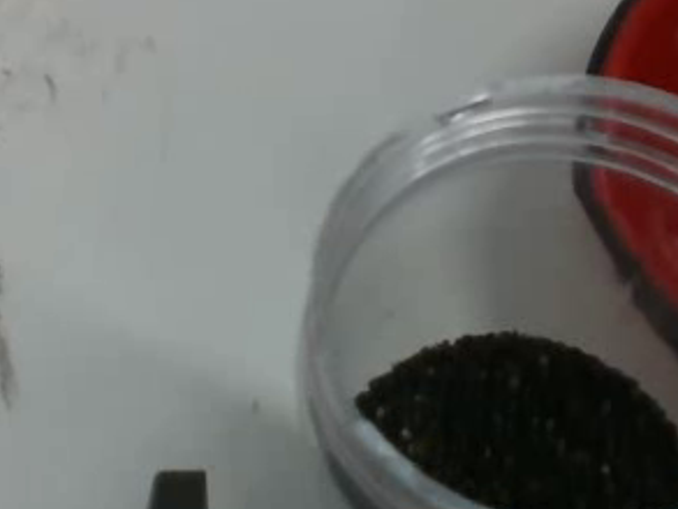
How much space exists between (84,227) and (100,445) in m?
0.064

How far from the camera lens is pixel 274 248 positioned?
0.368 meters

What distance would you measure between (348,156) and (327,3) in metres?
0.053

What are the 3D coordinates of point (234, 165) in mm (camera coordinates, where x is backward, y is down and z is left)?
(-382, -24, 28)

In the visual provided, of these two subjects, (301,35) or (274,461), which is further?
(301,35)

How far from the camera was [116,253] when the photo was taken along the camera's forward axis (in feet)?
1.207

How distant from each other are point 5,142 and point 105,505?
11.2cm

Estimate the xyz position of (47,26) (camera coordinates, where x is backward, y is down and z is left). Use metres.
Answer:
(-0.407, -0.066, 0.084)

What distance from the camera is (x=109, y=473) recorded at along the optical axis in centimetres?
33.6

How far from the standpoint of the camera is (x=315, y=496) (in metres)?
0.333

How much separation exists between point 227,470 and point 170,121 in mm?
106

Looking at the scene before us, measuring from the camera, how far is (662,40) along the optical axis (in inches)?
13.25

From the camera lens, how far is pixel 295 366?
35.1 cm

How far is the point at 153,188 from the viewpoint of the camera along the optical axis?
37.8 centimetres

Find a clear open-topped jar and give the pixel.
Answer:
(568,399)

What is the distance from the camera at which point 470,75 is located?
396 mm

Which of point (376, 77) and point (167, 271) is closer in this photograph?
point (167, 271)
